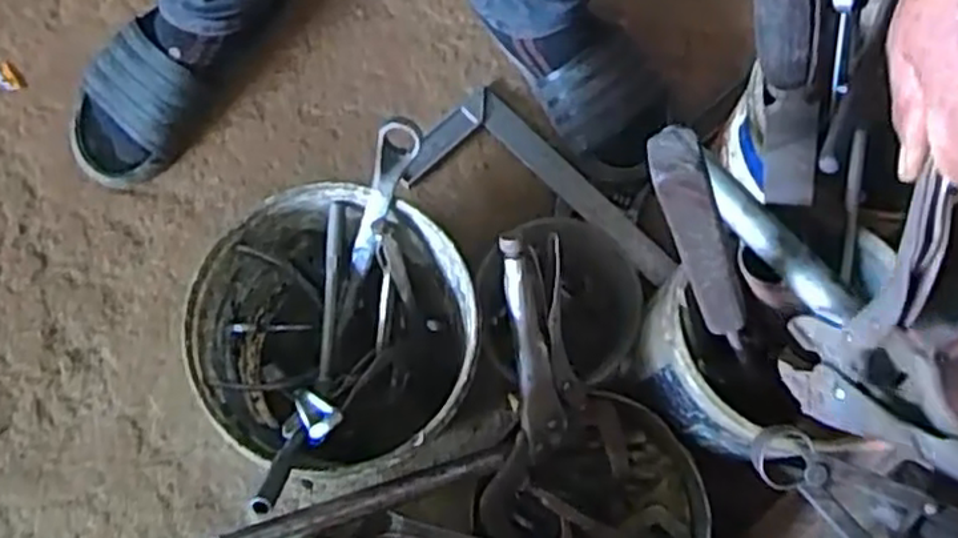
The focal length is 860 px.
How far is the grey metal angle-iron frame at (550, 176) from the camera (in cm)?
79.2
